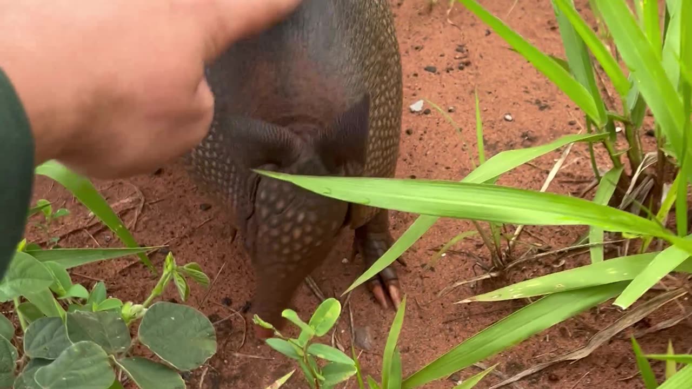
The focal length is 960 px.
farther from viewpoint the surface at (293, 158) vs the surface at (11, 22): The surface at (293, 158).
the round green leaf seen at (178, 335) distance to camera: 483 millimeters.
3D distance between the broad grass leaf seen at (472, 177) and the round green leaf seen at (178, 335): 182 millimeters.
